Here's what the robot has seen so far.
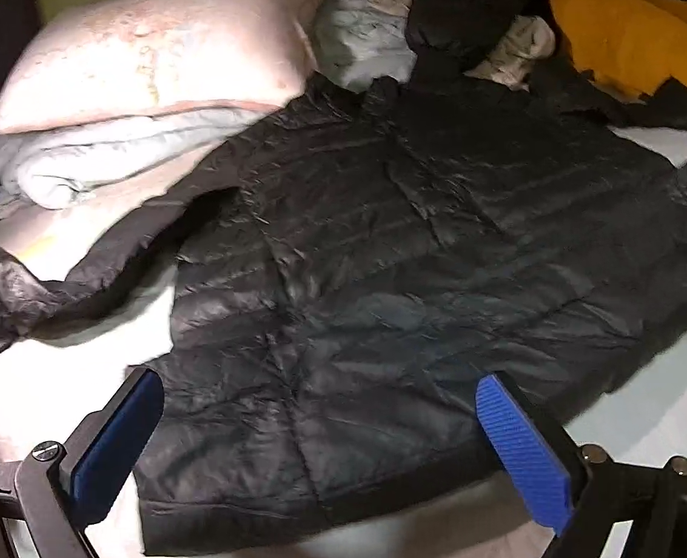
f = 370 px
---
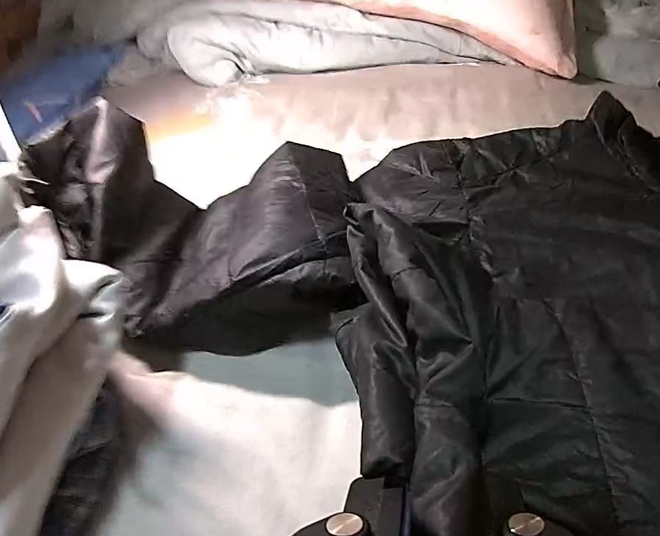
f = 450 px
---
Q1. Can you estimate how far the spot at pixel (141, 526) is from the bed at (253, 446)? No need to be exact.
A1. 3 inches

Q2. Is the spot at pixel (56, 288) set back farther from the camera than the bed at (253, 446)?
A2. no

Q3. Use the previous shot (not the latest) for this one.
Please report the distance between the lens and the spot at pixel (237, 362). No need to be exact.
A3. 8 inches

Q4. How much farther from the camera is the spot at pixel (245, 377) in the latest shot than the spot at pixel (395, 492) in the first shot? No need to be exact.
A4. 5 inches

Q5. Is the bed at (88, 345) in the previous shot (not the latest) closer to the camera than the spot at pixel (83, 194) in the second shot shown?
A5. yes

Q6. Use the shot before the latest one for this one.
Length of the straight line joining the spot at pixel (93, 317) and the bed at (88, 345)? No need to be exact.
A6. 1 inch

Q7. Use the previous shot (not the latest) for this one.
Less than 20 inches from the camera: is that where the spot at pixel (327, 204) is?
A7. yes

